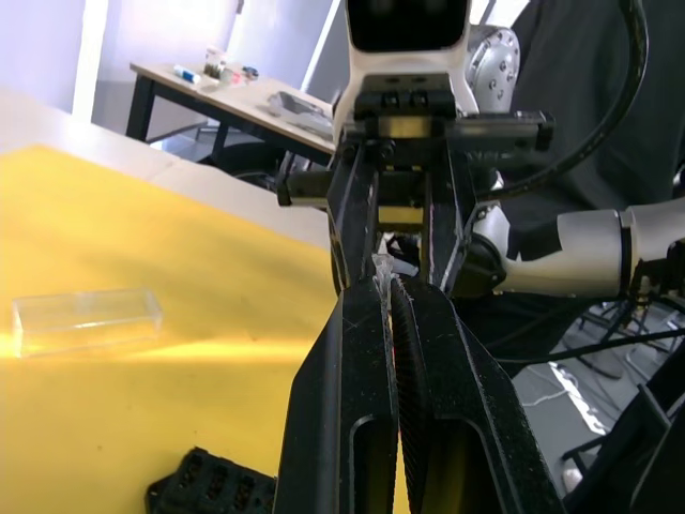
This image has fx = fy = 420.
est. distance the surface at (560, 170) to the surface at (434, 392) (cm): 14.6
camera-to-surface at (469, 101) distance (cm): 16.9
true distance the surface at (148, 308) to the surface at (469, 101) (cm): 30.2
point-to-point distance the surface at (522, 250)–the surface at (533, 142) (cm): 19.7
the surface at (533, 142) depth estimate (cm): 16.0
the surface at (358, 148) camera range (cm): 15.5
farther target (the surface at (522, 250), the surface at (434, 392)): surface at (522, 250)
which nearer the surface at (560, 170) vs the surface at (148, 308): surface at (560, 170)
